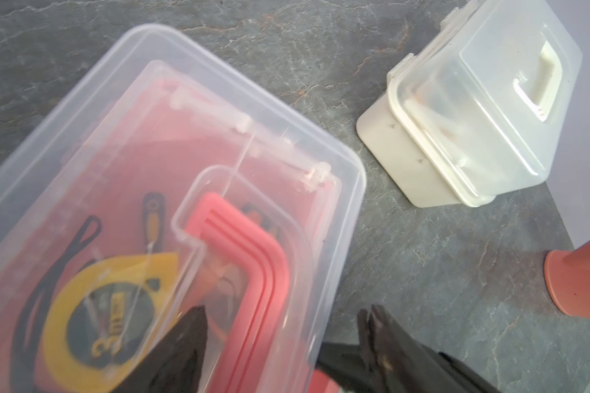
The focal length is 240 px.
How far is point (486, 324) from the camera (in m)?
0.31
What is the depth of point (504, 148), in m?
0.20
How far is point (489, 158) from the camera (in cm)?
21.4
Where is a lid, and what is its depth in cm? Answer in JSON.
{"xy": [485, 98], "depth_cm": 19.5}
